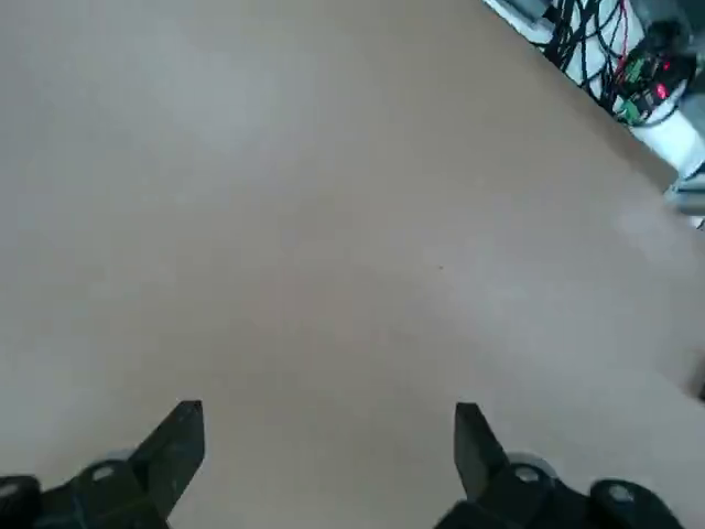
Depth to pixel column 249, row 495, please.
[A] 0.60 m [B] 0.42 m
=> A
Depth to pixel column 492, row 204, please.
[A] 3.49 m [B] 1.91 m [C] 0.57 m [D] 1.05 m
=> C
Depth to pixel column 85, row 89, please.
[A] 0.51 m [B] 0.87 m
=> A
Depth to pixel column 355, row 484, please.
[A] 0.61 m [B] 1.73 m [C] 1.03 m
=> A
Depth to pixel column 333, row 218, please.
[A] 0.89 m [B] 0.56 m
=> B
